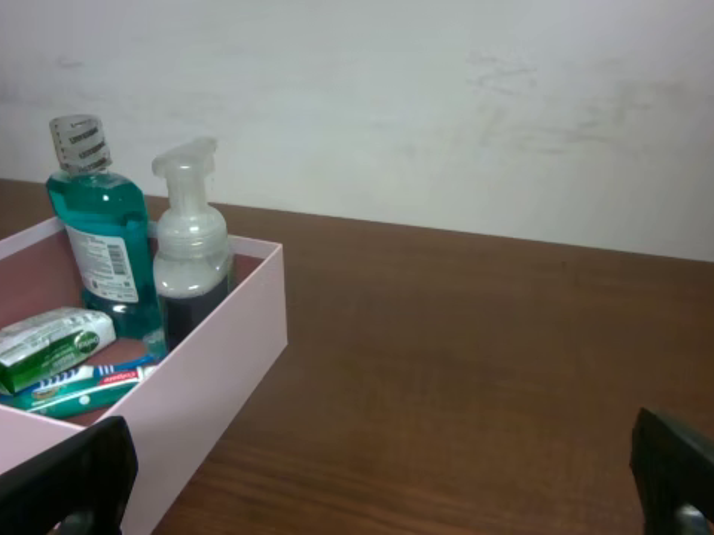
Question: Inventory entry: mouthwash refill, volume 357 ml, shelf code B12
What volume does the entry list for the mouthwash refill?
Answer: The entry lists a volume of 357 ml.

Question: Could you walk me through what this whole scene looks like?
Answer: A pale pink open bin sits on the left of a dark brown wooden surface, holding a bottle of teal liquid, a clear pump bottle with dark liquid, a green and white package and a green tube. The rest of the surface is bare, with a scuffed whitish wall behind it. Dark gripper fingers poke in at the lower left and right edges.

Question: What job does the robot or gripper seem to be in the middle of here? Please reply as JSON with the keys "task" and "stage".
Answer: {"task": "packing or unpacking toiletries in a bin", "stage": "gripper open and not holding anything"}

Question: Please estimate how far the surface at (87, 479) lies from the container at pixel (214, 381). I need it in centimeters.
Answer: 21.6 centimeters

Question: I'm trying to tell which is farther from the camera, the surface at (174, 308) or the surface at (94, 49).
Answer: the surface at (94, 49)

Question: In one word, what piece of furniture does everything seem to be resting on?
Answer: Table

